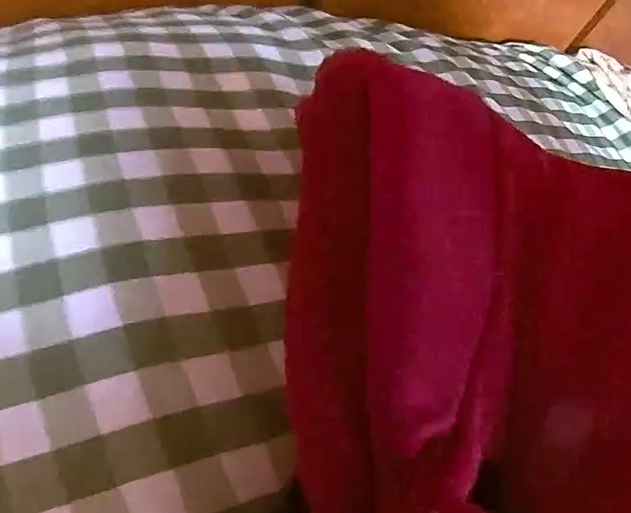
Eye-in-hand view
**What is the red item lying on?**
Green and white checked bedding or cloth

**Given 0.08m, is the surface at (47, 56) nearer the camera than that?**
no

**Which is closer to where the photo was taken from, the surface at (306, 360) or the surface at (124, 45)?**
The surface at (306, 360).

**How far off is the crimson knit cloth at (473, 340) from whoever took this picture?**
Looks like 0.11m.

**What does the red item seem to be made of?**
It seems to be made of soft fabric.

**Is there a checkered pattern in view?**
Yes, there is a checkered pattern in view.

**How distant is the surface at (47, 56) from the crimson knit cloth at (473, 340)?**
Roughly 0.23m in a straight line.

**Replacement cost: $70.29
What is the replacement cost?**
$70.29

